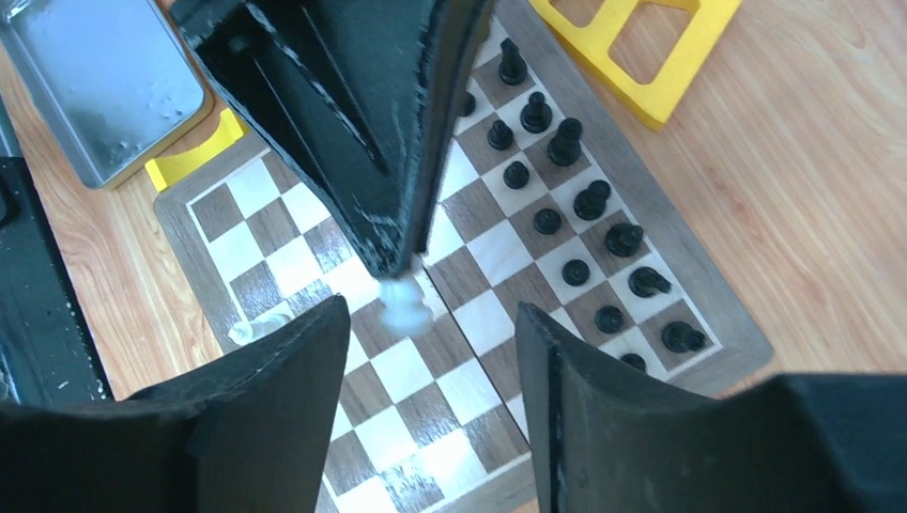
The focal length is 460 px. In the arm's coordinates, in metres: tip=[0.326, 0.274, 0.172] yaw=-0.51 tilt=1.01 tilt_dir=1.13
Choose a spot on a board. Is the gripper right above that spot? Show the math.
Board: pixel (429, 446)
Spot straight below the gripper: (430, 309)
Gap right in the image ≈ -0.023 m
Gap up in the image ≈ -0.079 m
Image right, in the arm's axes = (cos(yaw), sin(yaw)) = (cos(-0.51), sin(-0.51)) = (0.873, -0.488)
Image up, in the arm's axes = (-sin(yaw), cos(yaw)) = (0.488, 0.873)
Move = gap right × image right + gap up × image up = -0.023 × (0.873, -0.488) + (-0.079) × (0.488, 0.873) = (-0.059, -0.058) m
Goal = tip + move = (0.326, 0.274) + (-0.059, -0.058) = (0.267, 0.216) m
Distance to move = √((-0.059)² + (-0.058)²) = 0.083 m
Lined up (within 0.02 m)? 0.083 ≥ 0.02, so no
